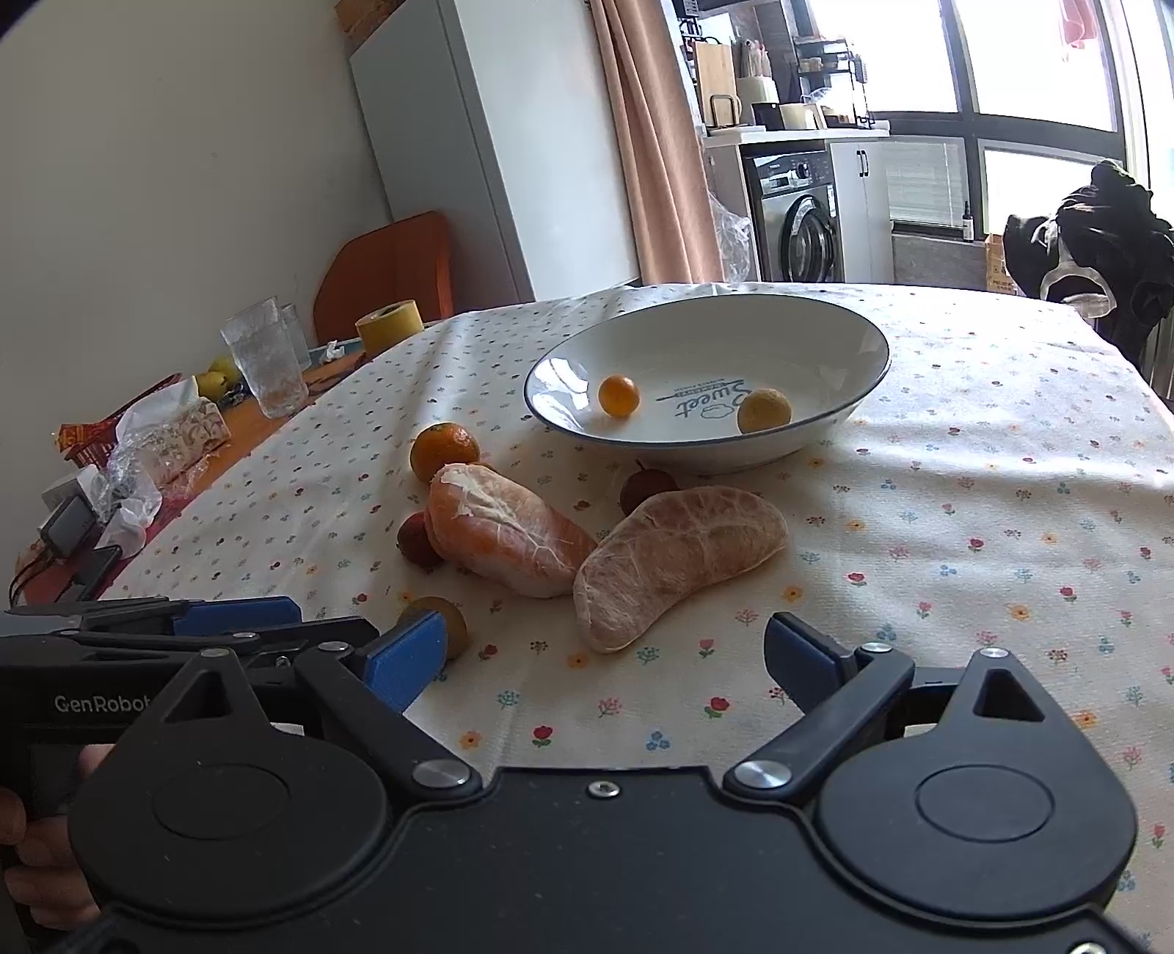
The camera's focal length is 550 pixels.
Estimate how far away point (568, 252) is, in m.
1.113
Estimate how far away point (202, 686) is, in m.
0.066
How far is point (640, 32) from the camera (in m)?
0.973
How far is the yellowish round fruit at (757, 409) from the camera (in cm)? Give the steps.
Actual size: about 2.6 cm
Opposite edges: (737, 414), (789, 403)
Size in the image = sqrt((789 - 737)^2 + (414 - 403)^2) = 53 px
Depth = focal length * actual size / size in the image = 550 * 2.6 / 53 = 27.0 cm
